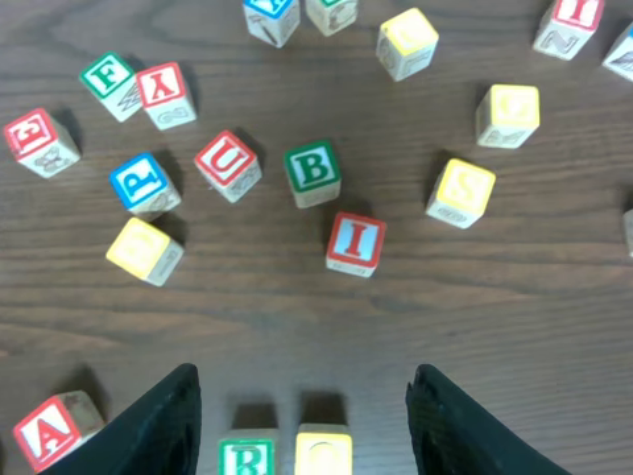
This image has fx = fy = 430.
If I drew a straight line from the yellow cube seen at [325, 450] to pixel [571, 106], how long would it be?
approximately 11.3 inches
Distance of pixel [301, 275] relative to pixel [297, 408]?
approximately 3.3 inches
Quick one: depth of the yellow cube seen at [325, 450]?
approximately 9.0 inches
Distance between pixel [511, 119] and pixel [505, 214] please
approximately 2.4 inches
